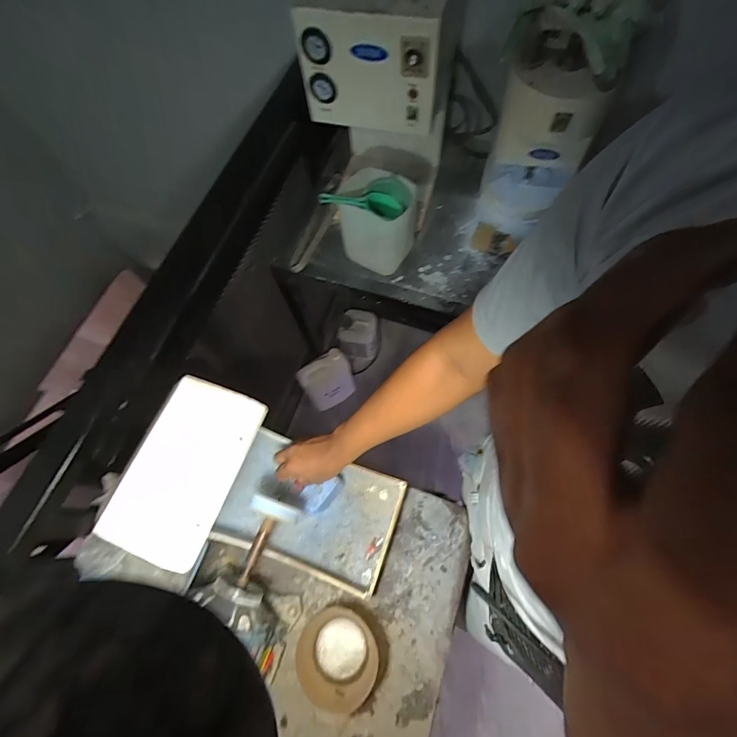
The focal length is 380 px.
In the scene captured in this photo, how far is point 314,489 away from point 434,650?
0.315m

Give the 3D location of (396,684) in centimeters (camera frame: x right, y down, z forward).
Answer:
(4.3, 49.3, 59.9)

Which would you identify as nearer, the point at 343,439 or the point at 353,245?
the point at 343,439

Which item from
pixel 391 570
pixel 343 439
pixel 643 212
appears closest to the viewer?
pixel 643 212

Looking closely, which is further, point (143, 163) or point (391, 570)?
point (143, 163)

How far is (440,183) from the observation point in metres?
0.967

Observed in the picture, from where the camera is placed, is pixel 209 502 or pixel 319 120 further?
pixel 319 120

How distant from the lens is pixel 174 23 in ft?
2.333

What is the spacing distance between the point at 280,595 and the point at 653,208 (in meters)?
0.717

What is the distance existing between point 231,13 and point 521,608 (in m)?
0.878

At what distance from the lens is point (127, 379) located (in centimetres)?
145.5

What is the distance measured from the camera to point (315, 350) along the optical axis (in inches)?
55.36

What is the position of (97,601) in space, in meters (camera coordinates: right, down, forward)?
(-0.112, 0.096, 0.159)

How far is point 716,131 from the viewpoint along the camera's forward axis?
0.671 ft

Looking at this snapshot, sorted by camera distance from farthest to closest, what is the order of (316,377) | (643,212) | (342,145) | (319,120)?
1. (316,377)
2. (342,145)
3. (319,120)
4. (643,212)

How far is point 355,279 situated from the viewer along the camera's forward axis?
0.911m

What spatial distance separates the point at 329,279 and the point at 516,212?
0.475 m

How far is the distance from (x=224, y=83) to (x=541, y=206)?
0.796m

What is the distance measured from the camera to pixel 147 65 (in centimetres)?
94.1

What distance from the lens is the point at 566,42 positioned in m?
0.663

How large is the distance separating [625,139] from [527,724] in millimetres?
1554

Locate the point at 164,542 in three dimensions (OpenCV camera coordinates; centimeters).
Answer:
(-21.1, 18.0, 39.6)

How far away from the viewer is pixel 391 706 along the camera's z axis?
0.589 metres
